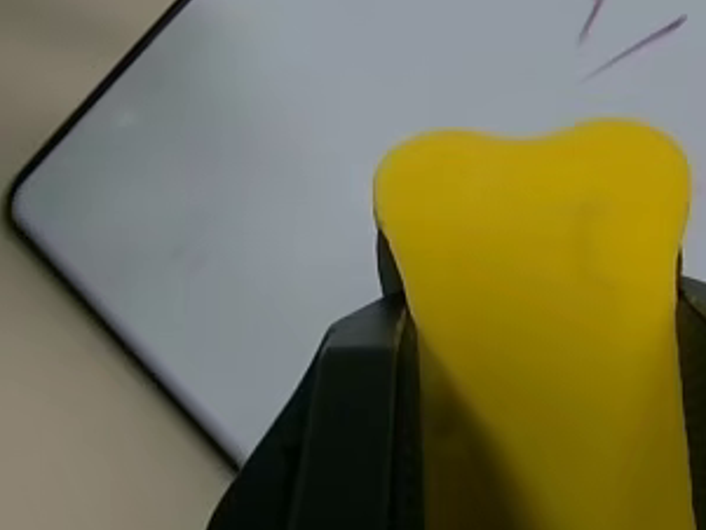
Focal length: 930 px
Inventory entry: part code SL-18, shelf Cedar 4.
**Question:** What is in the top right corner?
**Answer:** There are two purplish pen strokes there.

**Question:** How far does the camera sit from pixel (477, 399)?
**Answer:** 8.9 centimeters.

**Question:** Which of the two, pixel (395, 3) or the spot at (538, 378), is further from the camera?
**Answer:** Pixel (395, 3).

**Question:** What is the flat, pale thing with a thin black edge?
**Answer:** A whiteboard

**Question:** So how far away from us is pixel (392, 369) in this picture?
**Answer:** 7.9 centimeters.

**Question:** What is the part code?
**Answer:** SL-18

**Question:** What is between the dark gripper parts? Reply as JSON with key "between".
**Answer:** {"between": "a yellow object with a wavy top"}

